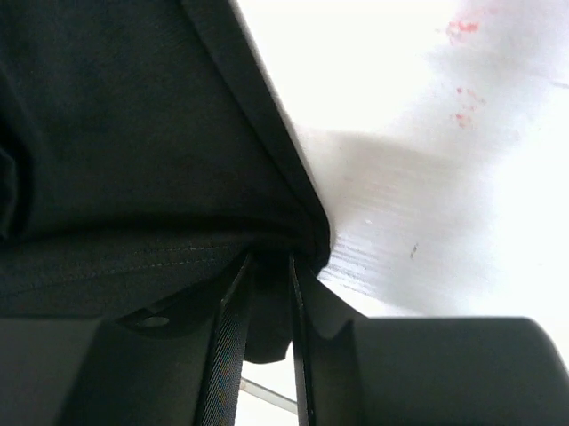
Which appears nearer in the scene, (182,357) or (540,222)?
(182,357)

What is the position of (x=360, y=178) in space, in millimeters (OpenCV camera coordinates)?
(25, -13, 113)

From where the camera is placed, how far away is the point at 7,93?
0.454 ft

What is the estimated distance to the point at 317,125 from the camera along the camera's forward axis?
106mm

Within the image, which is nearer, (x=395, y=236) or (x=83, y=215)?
(x=395, y=236)

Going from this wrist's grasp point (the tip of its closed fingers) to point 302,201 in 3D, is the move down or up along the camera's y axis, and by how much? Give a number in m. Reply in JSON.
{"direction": "up", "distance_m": 0.023}

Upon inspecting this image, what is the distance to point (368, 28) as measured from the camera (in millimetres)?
82

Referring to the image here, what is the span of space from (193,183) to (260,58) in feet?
0.194

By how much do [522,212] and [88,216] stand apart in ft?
0.575

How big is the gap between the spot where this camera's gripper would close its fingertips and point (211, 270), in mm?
29

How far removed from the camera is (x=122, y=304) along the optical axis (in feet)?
0.601

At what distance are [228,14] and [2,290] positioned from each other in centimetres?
19.6

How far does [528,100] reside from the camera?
3.14 inches

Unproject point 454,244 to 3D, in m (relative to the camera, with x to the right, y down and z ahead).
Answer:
(0.057, 0.009, 0.117)

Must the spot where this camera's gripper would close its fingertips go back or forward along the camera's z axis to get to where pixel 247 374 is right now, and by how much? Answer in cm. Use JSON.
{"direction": "forward", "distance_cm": 15.0}

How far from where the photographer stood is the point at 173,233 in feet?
0.512

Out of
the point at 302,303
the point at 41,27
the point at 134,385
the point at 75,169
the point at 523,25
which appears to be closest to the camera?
the point at 134,385

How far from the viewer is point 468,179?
0.099 m

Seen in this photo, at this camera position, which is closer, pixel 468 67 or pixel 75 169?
pixel 468 67

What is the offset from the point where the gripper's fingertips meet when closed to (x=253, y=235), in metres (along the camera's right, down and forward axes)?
(-0.006, -0.010, -0.007)

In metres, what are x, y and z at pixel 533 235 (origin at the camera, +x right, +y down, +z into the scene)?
(0.075, 0.005, 0.103)

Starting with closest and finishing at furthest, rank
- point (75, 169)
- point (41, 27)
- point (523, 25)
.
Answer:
point (523, 25), point (41, 27), point (75, 169)

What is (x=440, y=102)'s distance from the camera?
0.088 meters

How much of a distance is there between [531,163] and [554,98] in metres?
0.018

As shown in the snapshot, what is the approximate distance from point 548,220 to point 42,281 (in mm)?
228

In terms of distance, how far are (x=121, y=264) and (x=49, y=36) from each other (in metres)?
0.100

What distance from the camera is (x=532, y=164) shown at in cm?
8.9
